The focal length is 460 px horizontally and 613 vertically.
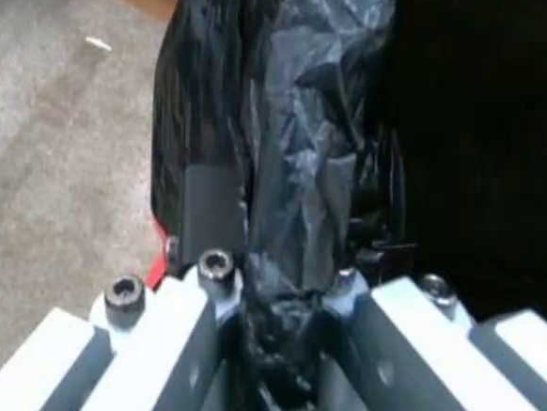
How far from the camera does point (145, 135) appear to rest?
2.347 ft

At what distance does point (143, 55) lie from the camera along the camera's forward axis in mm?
816

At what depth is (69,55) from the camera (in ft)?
2.433

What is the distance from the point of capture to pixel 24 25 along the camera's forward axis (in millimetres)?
732

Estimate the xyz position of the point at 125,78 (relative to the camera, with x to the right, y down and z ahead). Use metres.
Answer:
(-0.263, -0.168, 0.770)

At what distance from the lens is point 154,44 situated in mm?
820

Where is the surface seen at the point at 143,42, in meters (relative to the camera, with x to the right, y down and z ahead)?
(-0.249, -0.233, 0.833)

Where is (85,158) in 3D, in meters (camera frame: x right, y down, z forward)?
(-0.286, -0.053, 0.659)

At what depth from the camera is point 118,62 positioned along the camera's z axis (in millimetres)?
783

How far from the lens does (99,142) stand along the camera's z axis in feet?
2.247

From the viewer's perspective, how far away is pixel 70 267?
573mm

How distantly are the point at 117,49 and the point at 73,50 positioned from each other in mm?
79

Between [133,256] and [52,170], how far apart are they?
0.156 metres

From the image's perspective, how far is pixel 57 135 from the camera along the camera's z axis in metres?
0.656

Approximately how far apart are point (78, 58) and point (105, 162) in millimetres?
179
